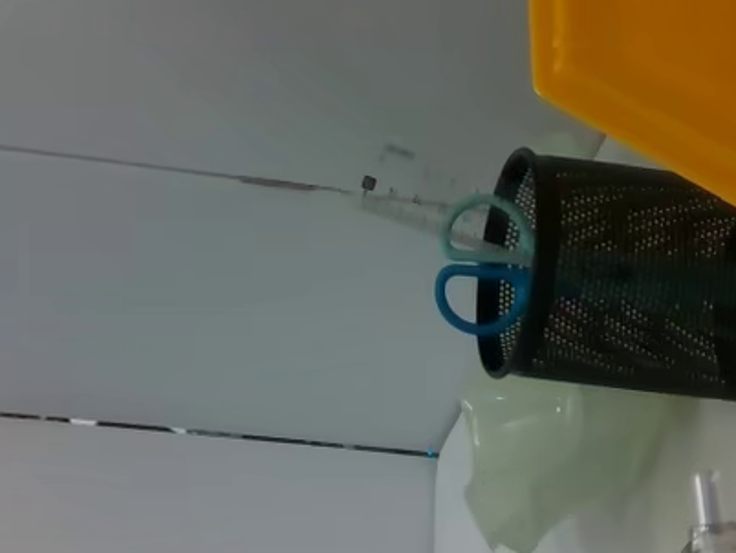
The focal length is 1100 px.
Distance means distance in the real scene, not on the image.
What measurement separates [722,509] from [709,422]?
0.124ft

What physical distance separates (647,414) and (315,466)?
568 millimetres

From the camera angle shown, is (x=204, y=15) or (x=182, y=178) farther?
(x=182, y=178)

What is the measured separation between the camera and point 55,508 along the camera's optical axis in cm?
96.6

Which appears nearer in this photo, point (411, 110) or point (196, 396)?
point (411, 110)

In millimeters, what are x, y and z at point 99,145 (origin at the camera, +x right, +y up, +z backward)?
(-161, 79, -668)

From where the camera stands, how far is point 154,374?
0.924 meters

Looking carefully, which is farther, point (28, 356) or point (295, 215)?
point (28, 356)

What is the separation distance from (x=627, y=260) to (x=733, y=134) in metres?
0.080

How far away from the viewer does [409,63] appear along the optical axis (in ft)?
1.953

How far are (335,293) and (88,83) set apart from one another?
0.841 feet

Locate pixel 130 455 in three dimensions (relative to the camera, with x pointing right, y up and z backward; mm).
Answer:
(-212, -160, -1000)

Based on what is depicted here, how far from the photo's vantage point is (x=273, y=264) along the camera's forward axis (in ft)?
2.537

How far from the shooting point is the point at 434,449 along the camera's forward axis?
1.034 metres

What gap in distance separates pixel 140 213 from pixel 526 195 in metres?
0.374

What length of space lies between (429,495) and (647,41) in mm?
769

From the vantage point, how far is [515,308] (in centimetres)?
41.0

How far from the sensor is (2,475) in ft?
3.194

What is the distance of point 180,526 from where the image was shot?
976 millimetres

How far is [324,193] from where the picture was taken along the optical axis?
699 millimetres

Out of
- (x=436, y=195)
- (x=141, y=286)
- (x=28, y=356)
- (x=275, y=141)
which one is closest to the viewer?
(x=436, y=195)

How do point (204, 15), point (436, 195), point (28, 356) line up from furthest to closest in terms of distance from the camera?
1. point (28, 356)
2. point (204, 15)
3. point (436, 195)

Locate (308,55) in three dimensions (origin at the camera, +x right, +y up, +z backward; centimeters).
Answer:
(-3.2, 11.9, -59.4)
